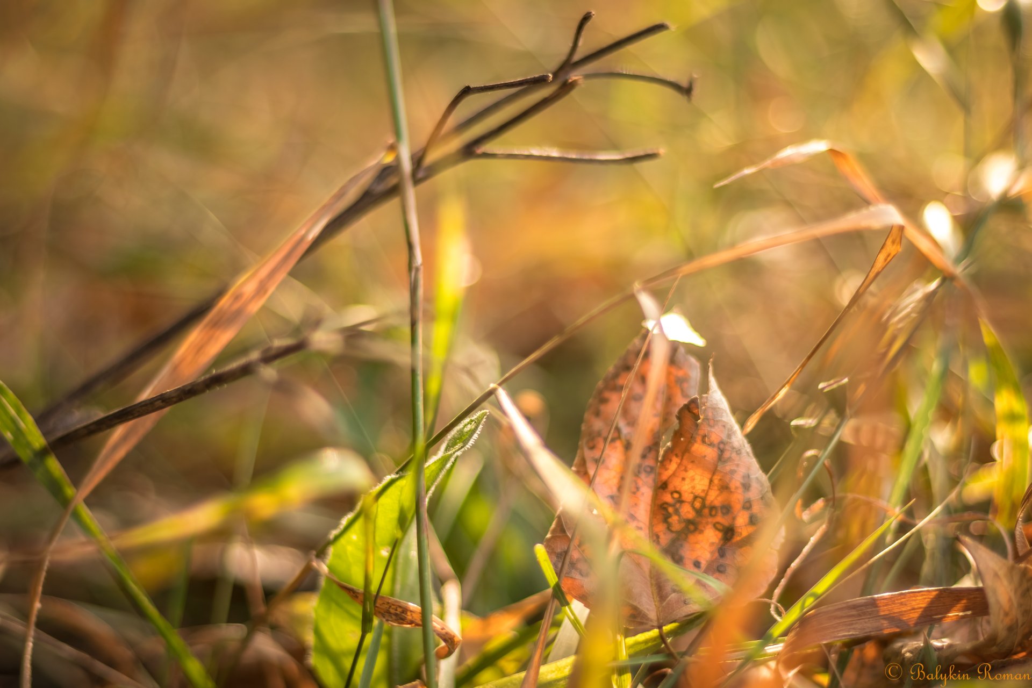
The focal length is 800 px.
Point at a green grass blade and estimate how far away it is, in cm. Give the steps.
Position in the image: (445, 298)
Edge pixels: (432, 428), (457, 195)
Apparent size = sqrt((457 - 432)^2 + (428 - 195)^2) = 234 px
True size ≈ 5.6 cm
Depth = focal length * true size / apparent size = 800 * 5.6 / 234 = 19.1 cm
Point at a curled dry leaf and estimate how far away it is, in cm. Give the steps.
Position in the image: (669, 490)
Edge pixels: (644, 333), (681, 618)
Apparent size = sqrt((681 - 644)^2 + (618 - 333)^2) = 287 px
True size ≈ 4.6 cm
Depth = focal length * true size / apparent size = 800 * 4.6 / 287 = 12.8 cm
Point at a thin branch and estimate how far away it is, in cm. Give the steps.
Position in the image: (335, 226)
Edge pixels: (0, 463), (666, 25)
Apparent size = sqrt((666 - 0)^2 + (463 - 25)^2) = 797 px
True size ≈ 16.2 cm
Depth = focal length * true size / apparent size = 800 * 16.2 / 797 = 16.3 cm
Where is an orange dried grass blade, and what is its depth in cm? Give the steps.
Position in the image: (208, 343)
Edge pixels: (29, 602), (388, 148)
Apparent size = sqrt((388 - 29)^2 + (602 - 148)^2) = 579 px
True size ≈ 11.1 cm
Depth = focal length * true size / apparent size = 800 * 11.1 / 579 = 15.3 cm
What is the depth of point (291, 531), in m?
0.239
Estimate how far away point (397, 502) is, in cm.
13.3
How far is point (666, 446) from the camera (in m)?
0.132
